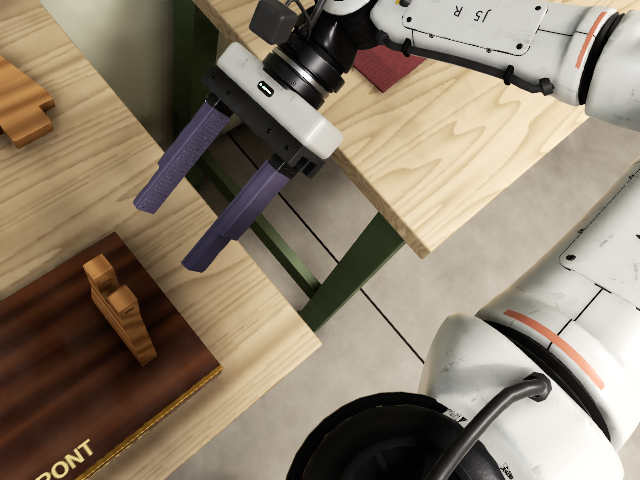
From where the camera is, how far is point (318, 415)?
4.758 feet

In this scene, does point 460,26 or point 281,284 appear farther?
point 281,284

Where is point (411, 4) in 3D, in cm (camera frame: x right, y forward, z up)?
(7.0, 43.9, 18.1)

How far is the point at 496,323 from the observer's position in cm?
25.5

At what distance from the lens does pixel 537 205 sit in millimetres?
1863

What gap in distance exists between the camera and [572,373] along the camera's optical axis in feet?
0.767

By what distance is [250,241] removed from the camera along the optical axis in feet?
5.195

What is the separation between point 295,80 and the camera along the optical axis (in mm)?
472

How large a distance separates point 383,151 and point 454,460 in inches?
25.96

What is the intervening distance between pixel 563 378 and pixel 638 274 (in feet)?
0.218

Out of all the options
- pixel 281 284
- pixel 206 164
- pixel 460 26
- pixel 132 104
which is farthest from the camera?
pixel 281 284

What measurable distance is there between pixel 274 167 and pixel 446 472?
0.328 m

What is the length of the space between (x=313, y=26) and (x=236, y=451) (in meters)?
1.151

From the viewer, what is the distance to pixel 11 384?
570 mm

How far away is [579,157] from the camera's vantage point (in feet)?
6.509

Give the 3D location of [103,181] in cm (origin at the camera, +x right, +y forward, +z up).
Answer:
(-26.7, 70.7, 7.2)

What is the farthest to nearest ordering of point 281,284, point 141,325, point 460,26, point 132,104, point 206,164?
point 281,284 → point 206,164 → point 132,104 → point 141,325 → point 460,26

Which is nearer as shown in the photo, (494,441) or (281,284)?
(494,441)

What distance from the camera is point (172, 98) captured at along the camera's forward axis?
1.336 meters

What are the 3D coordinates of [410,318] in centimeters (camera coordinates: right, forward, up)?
(25.4, 160.9, -22.1)

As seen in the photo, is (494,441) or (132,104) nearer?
(494,441)

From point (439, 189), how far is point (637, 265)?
0.564 meters

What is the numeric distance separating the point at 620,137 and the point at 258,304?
6.075 feet
